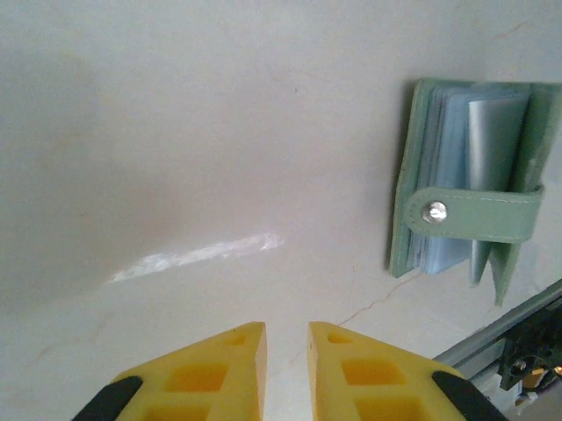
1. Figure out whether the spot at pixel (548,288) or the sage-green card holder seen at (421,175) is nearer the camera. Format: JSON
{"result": "sage-green card holder seen at (421,175)"}
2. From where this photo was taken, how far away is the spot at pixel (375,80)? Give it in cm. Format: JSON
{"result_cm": 15}
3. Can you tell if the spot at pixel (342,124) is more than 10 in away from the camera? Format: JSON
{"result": false}
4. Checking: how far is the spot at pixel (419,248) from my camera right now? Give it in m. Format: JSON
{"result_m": 0.18}
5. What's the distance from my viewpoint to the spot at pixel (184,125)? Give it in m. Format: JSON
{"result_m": 0.11}
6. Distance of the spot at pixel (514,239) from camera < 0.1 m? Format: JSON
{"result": false}
